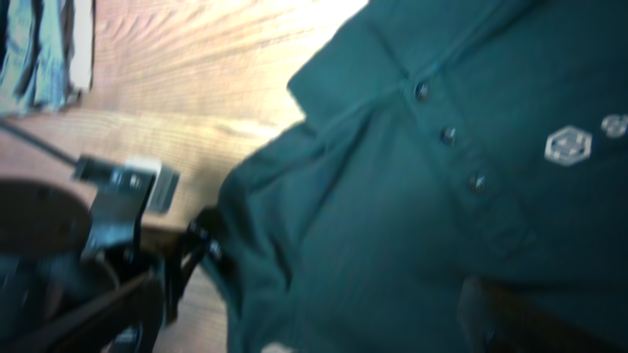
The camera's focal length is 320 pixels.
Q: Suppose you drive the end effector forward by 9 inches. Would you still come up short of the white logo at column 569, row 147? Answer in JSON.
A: {"estimate": false}
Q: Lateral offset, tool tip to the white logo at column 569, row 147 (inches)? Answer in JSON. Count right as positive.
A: {"right_in": 6}
